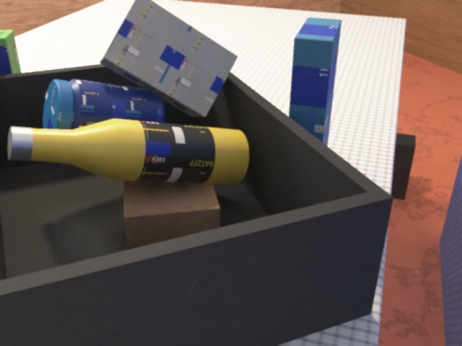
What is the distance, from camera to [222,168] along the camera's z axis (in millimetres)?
550

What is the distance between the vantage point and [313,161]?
478mm

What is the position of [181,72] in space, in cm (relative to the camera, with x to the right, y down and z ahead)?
(-5.3, -10.8, 57.5)

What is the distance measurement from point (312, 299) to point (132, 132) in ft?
0.737

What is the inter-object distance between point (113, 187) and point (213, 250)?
31.2 centimetres

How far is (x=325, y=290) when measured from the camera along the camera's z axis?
423 millimetres

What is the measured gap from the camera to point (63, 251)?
0.529m

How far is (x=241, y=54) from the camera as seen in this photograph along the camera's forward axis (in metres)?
1.114

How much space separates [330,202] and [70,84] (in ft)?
0.974

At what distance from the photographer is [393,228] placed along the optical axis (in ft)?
5.776

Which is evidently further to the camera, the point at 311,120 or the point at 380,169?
the point at 380,169

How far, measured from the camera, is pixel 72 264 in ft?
1.087

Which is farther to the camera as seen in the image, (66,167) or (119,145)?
(66,167)

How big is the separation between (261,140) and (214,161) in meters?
0.062

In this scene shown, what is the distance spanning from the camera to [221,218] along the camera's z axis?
0.582m

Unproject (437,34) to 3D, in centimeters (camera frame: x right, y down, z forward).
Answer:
(124.7, -83.7, 322.7)

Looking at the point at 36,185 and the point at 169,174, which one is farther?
the point at 36,185
